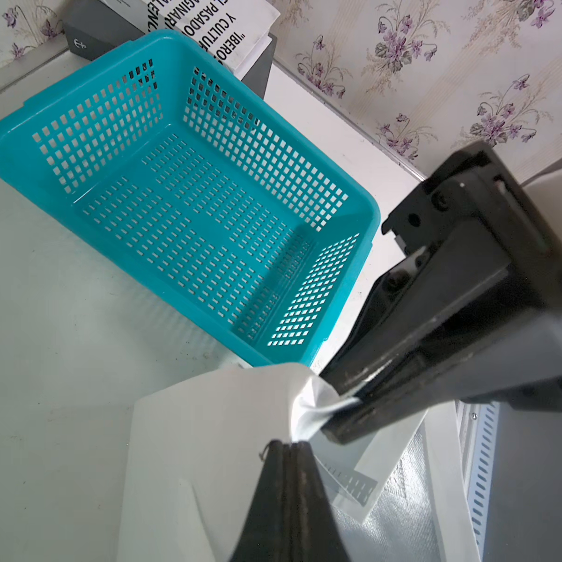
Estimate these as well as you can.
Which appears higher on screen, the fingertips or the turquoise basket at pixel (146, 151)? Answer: the turquoise basket at pixel (146, 151)
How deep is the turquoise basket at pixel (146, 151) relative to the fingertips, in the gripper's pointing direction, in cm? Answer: around 39.9 centimetres
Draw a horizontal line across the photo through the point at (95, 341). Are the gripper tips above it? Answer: no
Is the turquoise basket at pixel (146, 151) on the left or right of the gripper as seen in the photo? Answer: left
